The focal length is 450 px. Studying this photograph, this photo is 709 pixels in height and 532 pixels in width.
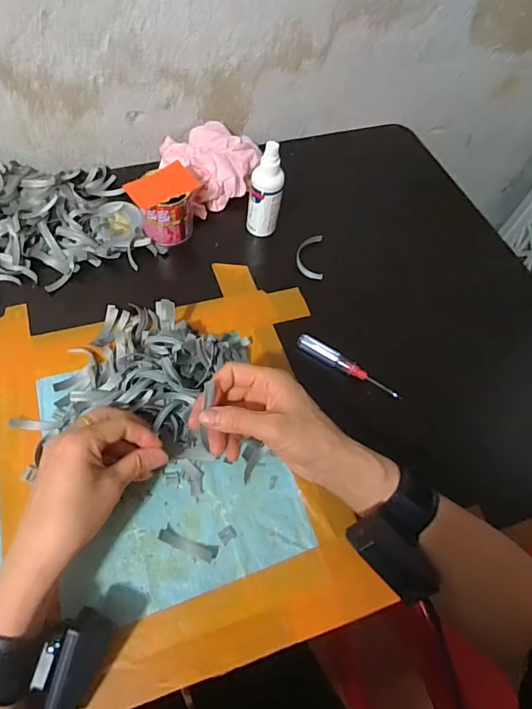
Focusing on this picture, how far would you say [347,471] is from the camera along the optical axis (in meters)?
0.39

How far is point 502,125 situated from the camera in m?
0.84

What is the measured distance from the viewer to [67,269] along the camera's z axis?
1.686 ft

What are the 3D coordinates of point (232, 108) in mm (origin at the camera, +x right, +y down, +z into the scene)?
(-48, -349, 601)

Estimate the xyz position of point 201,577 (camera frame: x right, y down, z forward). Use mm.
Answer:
(-57, 187, 395)

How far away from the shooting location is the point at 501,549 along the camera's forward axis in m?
0.37

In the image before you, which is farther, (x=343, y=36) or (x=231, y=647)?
(x=343, y=36)

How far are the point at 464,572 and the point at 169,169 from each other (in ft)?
1.63

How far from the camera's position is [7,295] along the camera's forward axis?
1.615ft

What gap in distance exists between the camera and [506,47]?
68.5 centimetres

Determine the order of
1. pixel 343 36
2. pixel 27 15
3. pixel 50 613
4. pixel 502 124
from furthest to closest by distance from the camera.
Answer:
pixel 502 124 → pixel 343 36 → pixel 27 15 → pixel 50 613

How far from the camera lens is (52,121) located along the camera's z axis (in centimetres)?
52.9

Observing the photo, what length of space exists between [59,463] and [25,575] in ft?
0.24

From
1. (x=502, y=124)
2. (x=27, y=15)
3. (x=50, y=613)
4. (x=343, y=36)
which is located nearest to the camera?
(x=50, y=613)

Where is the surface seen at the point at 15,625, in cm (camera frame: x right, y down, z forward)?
(-16.2, 17.3, 29.2)

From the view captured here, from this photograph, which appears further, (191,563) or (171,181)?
(171,181)

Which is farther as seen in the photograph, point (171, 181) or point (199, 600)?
point (171, 181)

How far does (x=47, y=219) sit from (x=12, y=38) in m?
0.19

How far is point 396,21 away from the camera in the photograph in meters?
0.58

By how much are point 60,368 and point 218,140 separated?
1.194ft

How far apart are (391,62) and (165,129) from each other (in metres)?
0.35

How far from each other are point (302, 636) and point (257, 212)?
43.5 cm

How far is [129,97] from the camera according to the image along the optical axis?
0.54 meters
